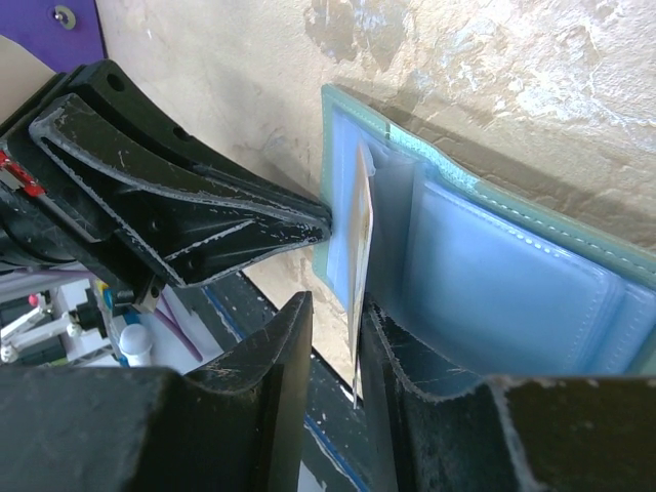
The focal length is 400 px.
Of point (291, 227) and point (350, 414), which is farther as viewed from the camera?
point (350, 414)

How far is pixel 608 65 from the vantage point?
100mm

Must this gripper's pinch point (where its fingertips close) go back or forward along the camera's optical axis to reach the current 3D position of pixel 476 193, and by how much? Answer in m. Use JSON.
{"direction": "back", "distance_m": 0.019}

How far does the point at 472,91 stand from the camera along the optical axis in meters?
0.130

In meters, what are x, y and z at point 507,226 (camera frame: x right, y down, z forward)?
(0.052, -0.008, 0.122)

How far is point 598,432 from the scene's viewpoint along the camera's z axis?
0.031 m

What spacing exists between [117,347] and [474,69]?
77.9 cm

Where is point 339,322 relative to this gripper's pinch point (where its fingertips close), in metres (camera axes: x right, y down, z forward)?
(0.003, 0.022, 0.081)

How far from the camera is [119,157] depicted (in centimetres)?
15.5

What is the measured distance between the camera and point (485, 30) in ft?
0.398

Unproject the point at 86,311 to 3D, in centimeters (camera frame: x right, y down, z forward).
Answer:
(-96.4, 22.7, 154.3)

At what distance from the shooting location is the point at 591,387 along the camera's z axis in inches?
1.29

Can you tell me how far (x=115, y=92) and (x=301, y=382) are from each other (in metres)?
0.139

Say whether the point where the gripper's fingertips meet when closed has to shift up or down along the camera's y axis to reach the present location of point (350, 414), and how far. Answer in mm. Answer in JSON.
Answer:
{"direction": "down", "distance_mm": 81}

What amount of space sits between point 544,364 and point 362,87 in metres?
0.124

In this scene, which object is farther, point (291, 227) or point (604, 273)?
point (291, 227)

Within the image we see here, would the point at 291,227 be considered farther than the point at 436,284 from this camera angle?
Yes

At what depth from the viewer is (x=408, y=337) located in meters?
0.098

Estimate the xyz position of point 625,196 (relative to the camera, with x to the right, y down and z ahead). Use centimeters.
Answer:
(7.7, -1.5, 10.6)

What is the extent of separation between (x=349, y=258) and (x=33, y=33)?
437 millimetres

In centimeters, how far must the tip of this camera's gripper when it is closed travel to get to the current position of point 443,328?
4.4

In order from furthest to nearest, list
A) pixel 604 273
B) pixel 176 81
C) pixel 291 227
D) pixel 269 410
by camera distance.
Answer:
pixel 176 81 > pixel 291 227 > pixel 604 273 > pixel 269 410

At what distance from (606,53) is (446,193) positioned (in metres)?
0.056

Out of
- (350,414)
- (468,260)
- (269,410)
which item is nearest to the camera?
(269,410)

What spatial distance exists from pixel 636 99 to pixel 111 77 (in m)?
0.185

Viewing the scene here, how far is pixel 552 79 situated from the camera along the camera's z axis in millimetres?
111

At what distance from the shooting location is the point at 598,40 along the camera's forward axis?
101mm
